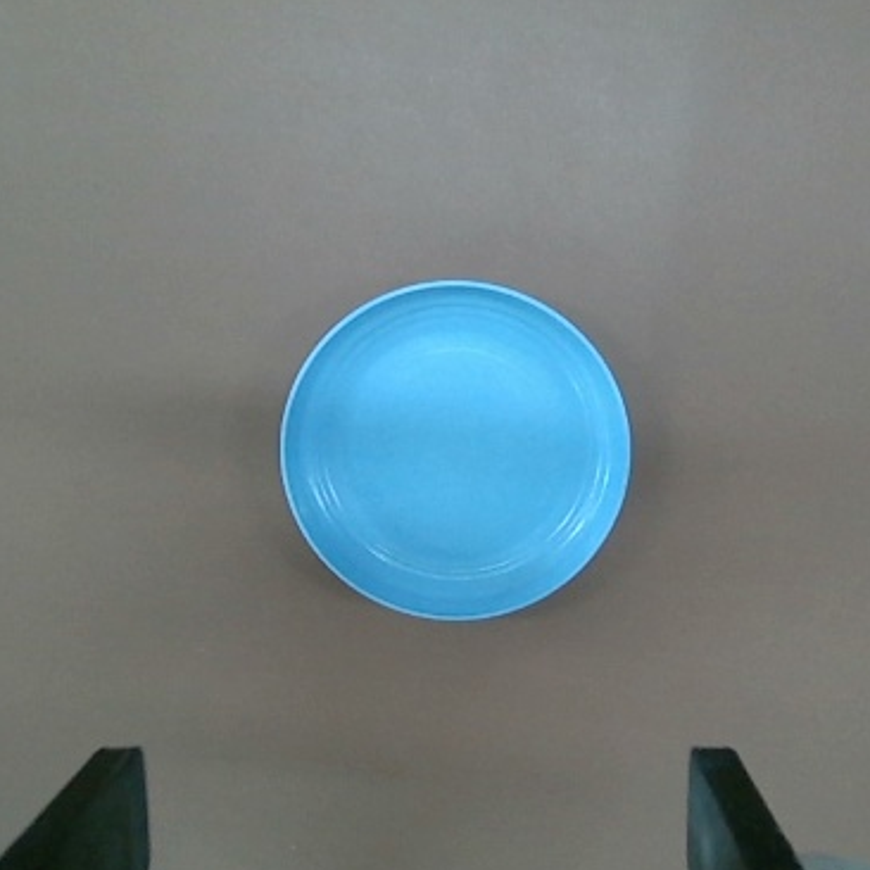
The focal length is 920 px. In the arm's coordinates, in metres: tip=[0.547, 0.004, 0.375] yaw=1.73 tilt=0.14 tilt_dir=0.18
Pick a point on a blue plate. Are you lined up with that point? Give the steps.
Blue plate: at (457, 426)
Where the gripper would land: (458, 380)
Error right in the image ~ -0.001 m
Error up in the image ~ -0.027 m
Image right, in the arm's axes = (cos(yaw), sin(yaw)) = (cos(1.73), sin(1.73)) = (-0.159, 0.987)
Image up, in the arm's axes = (-sin(yaw), cos(yaw)) = (-0.987, -0.159)
Move = error right * image right + error up * image up = -0.001 * (-0.159, 0.987) + (-0.027) * (-0.987, -0.159) = (0.027, 0.003) m
New position = tip + move = (0.547, 0.004) + (0.027, 0.003) = (0.574, 0.007) m
Distance to move = sqrt(0.027**2 + 0.003**2) = 0.027 m
Lined up (within 0.02 m)? 0.027 >= 0.02, so no
